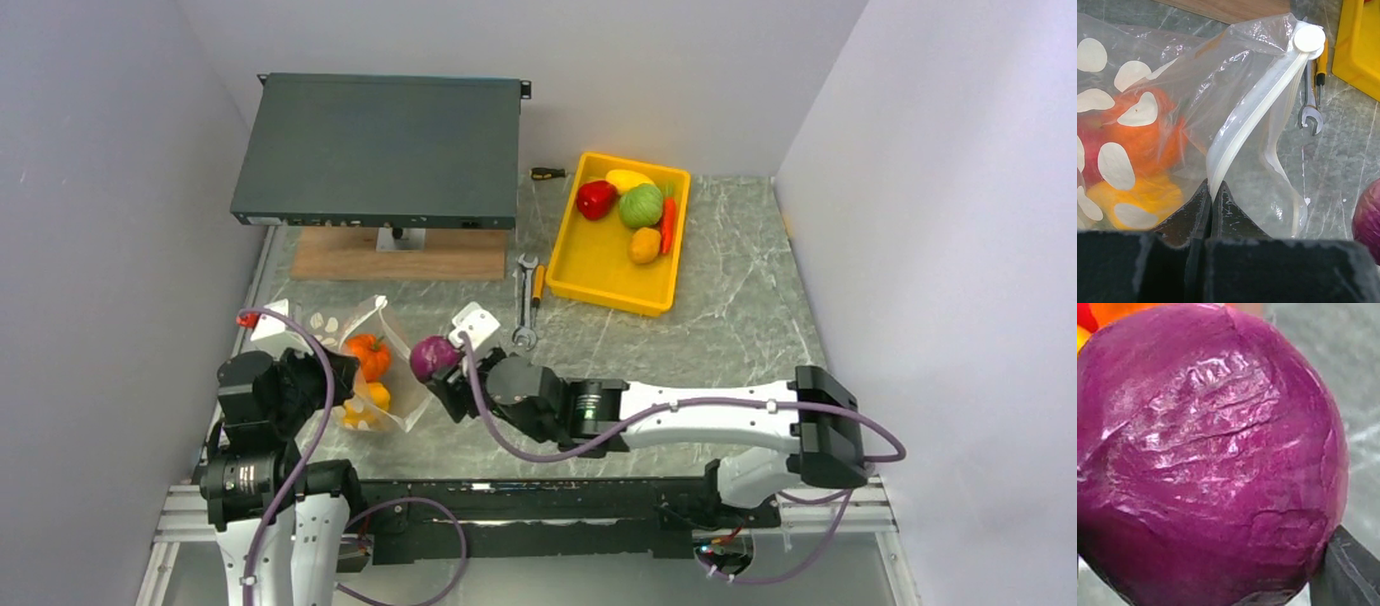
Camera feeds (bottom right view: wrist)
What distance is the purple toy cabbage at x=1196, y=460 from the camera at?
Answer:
about 11.2 cm
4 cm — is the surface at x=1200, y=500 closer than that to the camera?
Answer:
nope
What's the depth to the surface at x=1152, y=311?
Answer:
about 13.0 cm
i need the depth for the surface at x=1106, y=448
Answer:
about 11.4 cm
